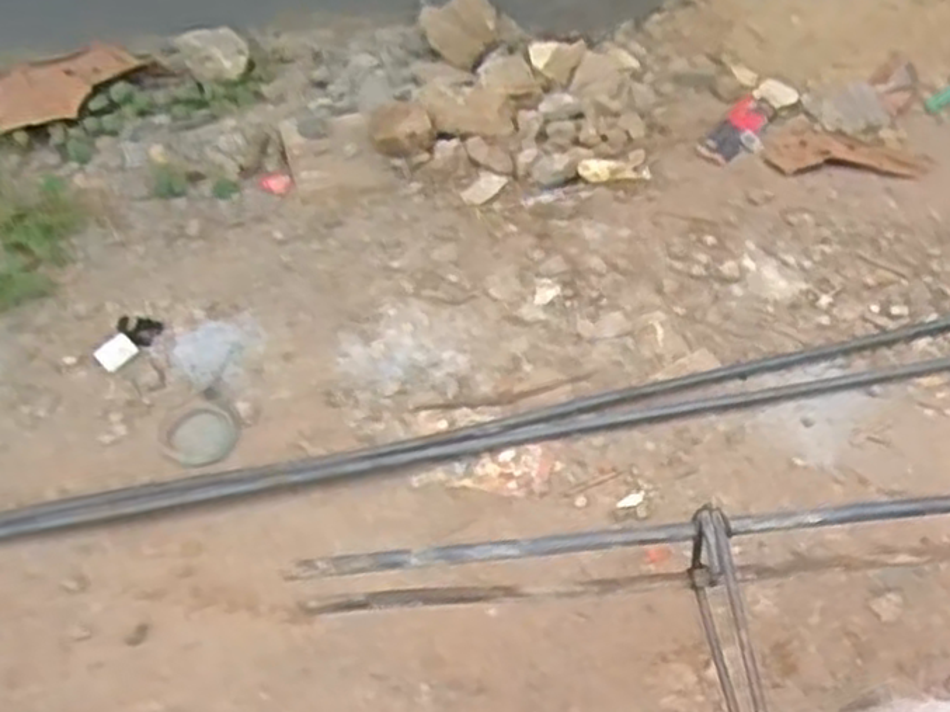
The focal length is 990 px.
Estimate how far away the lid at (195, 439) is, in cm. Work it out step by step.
Edges: (162, 435), (239, 434)
Actual size ≈ 6.4 cm
Size in pixels = √((239 − 162)² + (435 − 434)²) = 77 px
Depth = focal length × actual size ÷ size in pixels = 990 × 6.4 ÷ 77 = 82.3 cm
